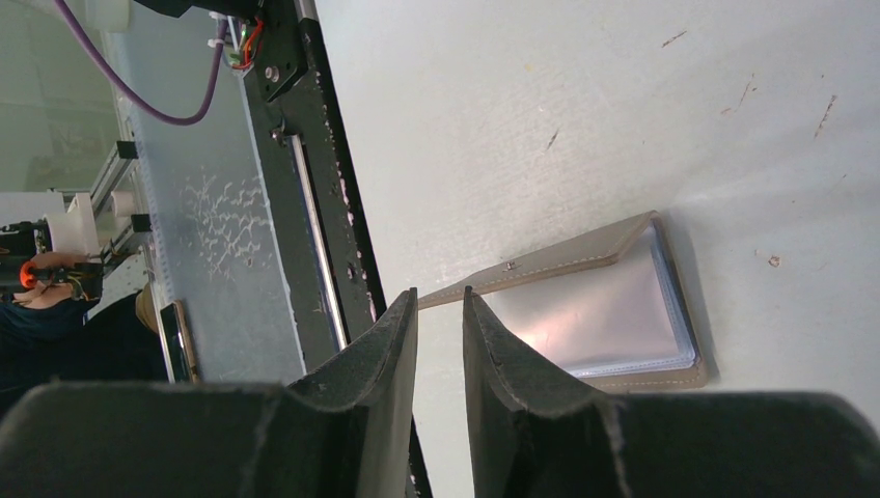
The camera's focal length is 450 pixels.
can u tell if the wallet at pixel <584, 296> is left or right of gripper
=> right
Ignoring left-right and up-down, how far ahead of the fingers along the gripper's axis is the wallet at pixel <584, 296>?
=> roughly 0.046 m
